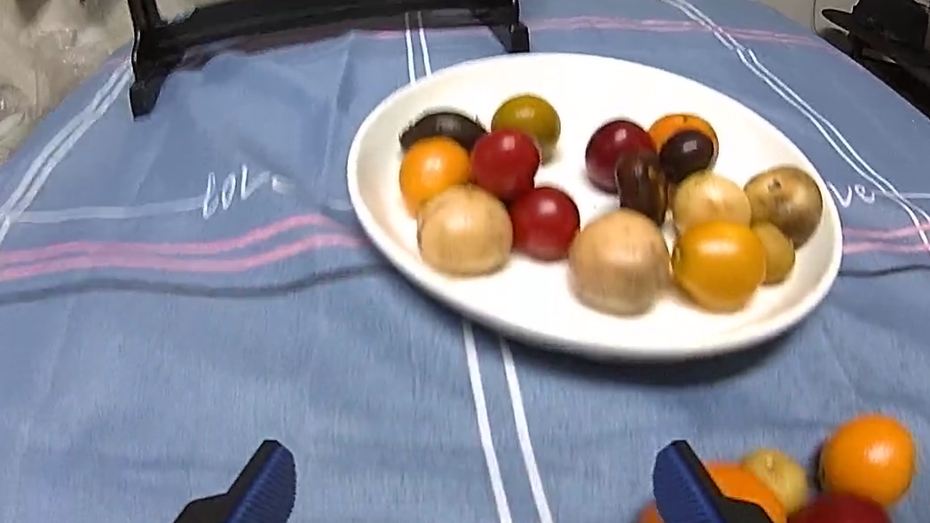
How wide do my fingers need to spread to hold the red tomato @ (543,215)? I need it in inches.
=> 1.2 inches
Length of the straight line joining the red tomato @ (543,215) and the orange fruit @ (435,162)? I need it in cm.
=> 5.8 centimetres
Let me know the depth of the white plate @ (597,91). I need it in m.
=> 0.342 metres
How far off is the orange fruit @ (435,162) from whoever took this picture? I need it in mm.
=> 249 millimetres
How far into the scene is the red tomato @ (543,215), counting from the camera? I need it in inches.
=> 9.1 inches
